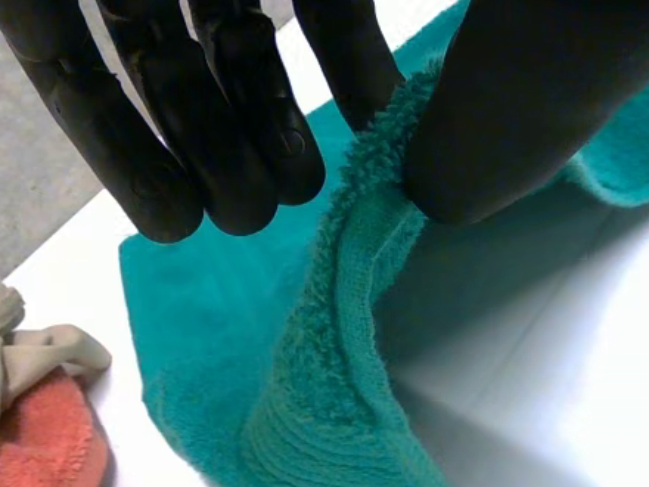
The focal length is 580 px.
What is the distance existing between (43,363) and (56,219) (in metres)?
0.377

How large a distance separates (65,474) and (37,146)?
1.459 feet

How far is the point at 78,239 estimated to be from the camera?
56.2 centimetres

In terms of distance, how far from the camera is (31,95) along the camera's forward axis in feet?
1.896

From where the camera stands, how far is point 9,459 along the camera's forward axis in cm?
24.7

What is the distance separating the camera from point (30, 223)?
60.9 centimetres

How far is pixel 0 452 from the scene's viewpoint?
0.825 feet

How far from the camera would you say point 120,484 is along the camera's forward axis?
270 mm

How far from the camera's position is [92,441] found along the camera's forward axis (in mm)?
267

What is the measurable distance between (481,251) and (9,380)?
23.4cm

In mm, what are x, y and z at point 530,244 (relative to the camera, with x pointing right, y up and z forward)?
(88, 0, 252)

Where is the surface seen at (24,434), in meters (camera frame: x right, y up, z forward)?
(-0.145, -0.092, 0.273)

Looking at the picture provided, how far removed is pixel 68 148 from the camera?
2.010ft

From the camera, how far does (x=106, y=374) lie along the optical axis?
344 mm

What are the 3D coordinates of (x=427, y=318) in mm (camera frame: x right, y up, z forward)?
(44, -32, 249)
